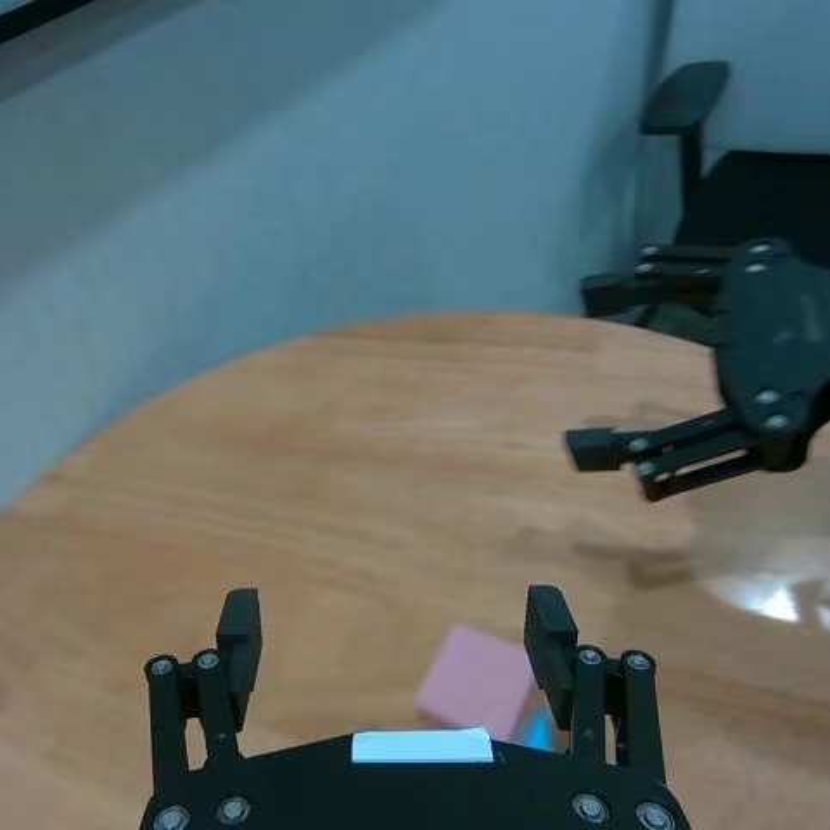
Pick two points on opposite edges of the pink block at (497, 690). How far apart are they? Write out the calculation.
True size ~ 3.3 cm
Endpoints: (433, 666), (536, 706)
Apparent size = sqrt((536 - 433)**2 + (706 - 666)**2) = 110 px
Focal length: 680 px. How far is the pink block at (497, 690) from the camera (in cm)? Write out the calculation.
Depth = focal length * true size / apparent size = 680 * 3.3 / 110 = 20.4 cm
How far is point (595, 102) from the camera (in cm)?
101.3
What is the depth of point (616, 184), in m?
1.183
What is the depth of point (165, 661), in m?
0.149
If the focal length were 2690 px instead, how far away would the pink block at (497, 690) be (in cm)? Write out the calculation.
Depth = focal length * true size / apparent size = 2690 * 3.3 / 110 = 80.7 cm
